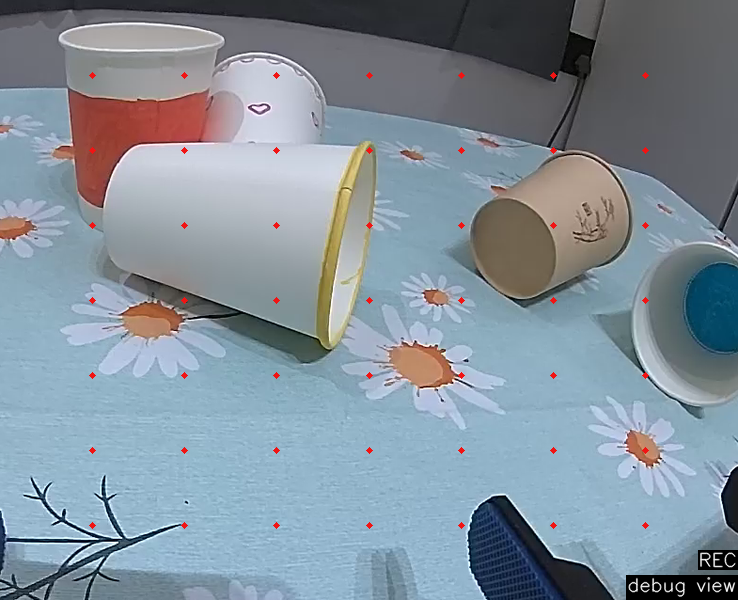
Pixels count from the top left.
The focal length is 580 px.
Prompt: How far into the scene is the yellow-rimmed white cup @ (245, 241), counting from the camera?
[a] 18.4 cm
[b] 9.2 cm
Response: a

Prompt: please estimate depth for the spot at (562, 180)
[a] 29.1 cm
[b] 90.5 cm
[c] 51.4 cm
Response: a

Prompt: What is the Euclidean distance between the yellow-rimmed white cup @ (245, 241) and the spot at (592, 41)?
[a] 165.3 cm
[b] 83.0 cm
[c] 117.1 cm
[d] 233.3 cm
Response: c

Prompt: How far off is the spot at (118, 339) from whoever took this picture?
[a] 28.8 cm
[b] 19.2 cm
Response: b

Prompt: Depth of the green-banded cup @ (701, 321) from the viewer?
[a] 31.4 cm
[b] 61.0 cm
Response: a

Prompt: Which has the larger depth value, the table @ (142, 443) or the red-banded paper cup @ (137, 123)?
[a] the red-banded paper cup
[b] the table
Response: a

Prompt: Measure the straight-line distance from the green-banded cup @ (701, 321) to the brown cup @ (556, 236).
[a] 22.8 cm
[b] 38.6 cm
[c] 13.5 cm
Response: c

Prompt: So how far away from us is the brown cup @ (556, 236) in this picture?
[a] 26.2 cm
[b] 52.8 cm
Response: a

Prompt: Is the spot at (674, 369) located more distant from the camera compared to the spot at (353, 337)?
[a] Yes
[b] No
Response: a

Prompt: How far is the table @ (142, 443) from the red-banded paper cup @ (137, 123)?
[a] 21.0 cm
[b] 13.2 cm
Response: b

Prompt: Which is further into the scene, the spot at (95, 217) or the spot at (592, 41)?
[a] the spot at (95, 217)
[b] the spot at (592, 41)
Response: b

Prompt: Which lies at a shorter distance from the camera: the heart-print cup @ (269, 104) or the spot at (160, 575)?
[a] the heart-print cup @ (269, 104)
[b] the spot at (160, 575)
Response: b

